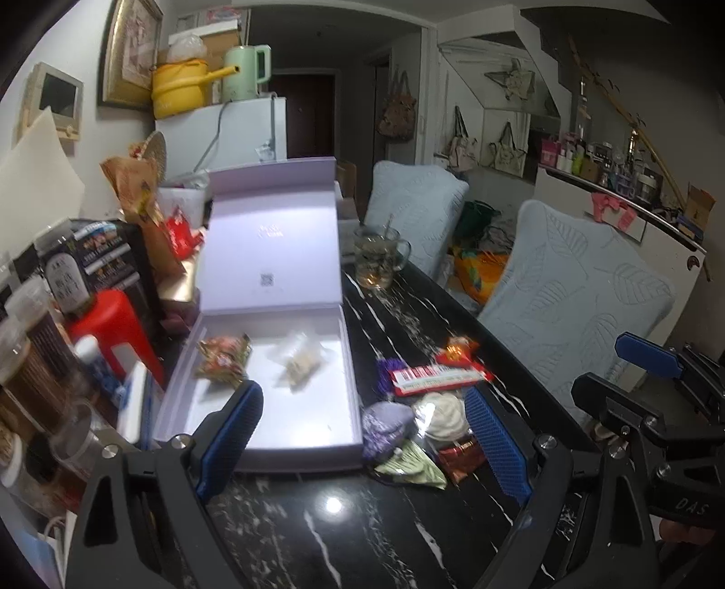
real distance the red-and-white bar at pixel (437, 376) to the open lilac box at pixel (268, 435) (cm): 22.6
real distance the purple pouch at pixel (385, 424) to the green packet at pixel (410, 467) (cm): 5.3
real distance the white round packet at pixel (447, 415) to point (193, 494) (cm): 30.1
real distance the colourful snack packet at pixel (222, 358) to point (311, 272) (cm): 18.2
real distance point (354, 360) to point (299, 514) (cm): 22.8
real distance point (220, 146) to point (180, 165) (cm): 17.1
